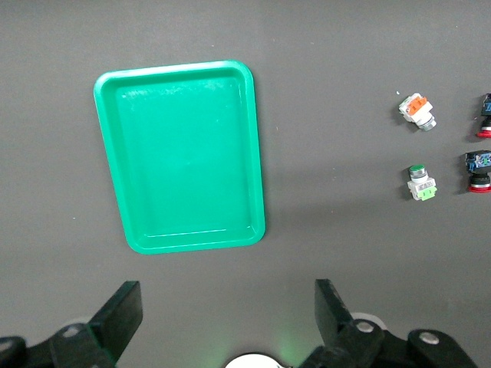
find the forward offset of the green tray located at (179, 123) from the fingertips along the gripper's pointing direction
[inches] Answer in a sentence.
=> Depth-wise, along the approach, the green tray located at (179, 123) lies in front of the fingers by 14.8 in.
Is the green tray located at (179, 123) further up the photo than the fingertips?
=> Yes.
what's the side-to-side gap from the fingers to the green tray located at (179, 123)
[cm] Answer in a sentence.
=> The side-to-side move that centers the gripper on the green tray located at (179, 123) is 11.1 cm left.
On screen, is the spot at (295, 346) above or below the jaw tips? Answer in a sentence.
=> In the 2D image, the spot at (295, 346) is below the jaw tips.
